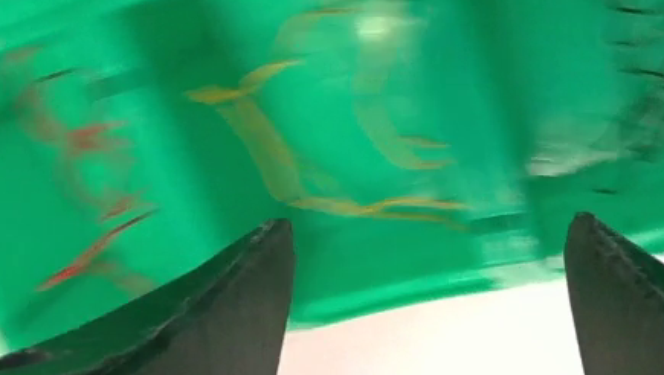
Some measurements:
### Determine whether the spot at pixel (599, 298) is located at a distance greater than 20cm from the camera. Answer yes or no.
No

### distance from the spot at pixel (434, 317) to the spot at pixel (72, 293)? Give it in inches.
The distance is about 7.5in.

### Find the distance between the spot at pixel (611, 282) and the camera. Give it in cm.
Its depth is about 10.8cm.

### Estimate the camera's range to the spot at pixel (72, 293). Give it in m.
Close to 0.368m.

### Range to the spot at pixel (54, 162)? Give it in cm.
It's 37.7cm away.

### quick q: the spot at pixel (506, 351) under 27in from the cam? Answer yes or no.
Yes

